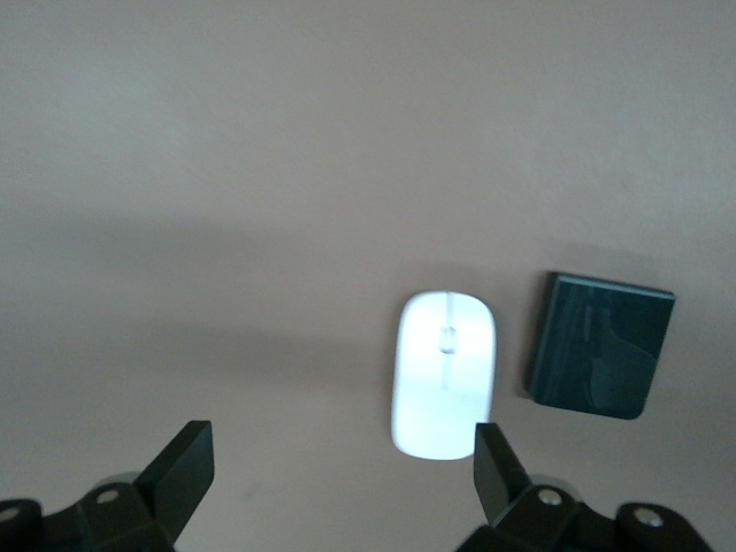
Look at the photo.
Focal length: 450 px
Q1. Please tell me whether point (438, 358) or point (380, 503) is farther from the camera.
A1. Point (380, 503) lies farther out.

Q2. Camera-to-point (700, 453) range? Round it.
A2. Around 0.29 meters.

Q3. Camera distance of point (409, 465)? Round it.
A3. I'd estimate 0.30 meters.

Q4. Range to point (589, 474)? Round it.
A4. That's 0.30 meters.

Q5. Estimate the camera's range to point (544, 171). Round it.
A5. Estimated at 0.27 meters.

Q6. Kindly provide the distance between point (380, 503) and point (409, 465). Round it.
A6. I get 0.04 meters.

